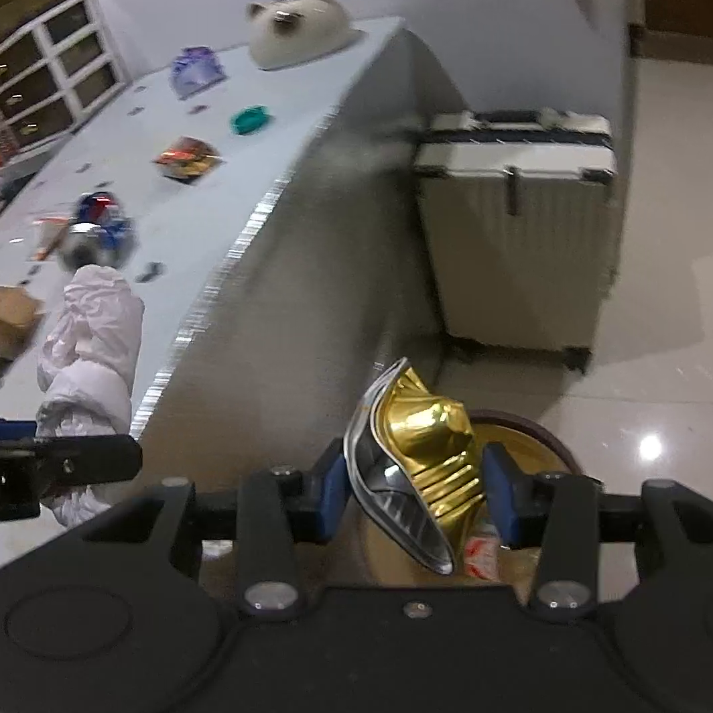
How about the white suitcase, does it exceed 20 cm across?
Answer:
Yes.
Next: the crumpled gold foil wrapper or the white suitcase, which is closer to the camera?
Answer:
The crumpled gold foil wrapper.
